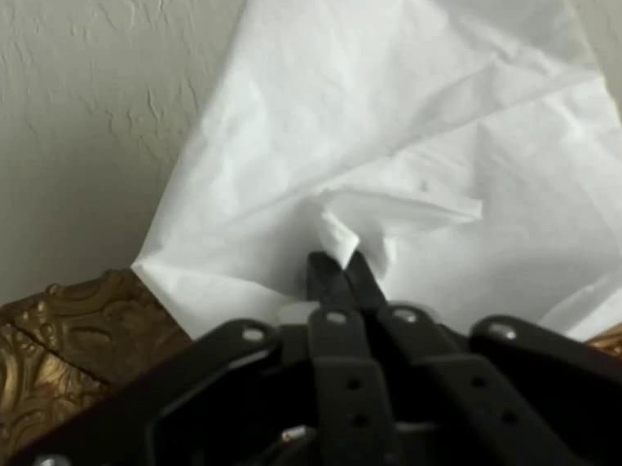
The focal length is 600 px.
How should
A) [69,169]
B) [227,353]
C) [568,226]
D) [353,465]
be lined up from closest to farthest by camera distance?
1. [353,465]
2. [227,353]
3. [568,226]
4. [69,169]

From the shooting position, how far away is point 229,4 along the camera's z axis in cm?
26.2

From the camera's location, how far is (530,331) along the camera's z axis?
0.417ft

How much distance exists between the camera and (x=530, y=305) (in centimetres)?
17.3

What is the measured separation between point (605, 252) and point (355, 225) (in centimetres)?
6.7

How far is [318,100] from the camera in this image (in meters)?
0.176

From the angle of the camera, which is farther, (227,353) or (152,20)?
(152,20)

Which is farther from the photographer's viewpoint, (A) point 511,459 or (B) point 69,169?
(B) point 69,169

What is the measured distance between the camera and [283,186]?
0.565 ft

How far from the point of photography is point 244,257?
0.554ft

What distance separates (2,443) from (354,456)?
0.417 ft

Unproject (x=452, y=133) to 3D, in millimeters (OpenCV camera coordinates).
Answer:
(39, -28, 175)

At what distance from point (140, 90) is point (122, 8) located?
0.146 feet

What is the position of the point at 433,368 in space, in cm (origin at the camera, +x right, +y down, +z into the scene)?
(2.0, 2.3, 10.6)

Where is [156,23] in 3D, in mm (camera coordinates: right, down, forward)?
(-70, -95, 262)

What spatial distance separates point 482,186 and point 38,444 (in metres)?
0.131

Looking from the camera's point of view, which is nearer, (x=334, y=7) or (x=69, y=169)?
(x=334, y=7)

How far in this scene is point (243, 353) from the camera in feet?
0.371

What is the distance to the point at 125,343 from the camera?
0.596 ft

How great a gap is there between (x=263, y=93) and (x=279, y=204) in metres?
0.033

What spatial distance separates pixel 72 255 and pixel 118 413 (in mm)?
157

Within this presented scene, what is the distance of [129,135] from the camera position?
0.815 feet

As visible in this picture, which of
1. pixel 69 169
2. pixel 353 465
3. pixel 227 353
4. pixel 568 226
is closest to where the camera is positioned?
pixel 353 465
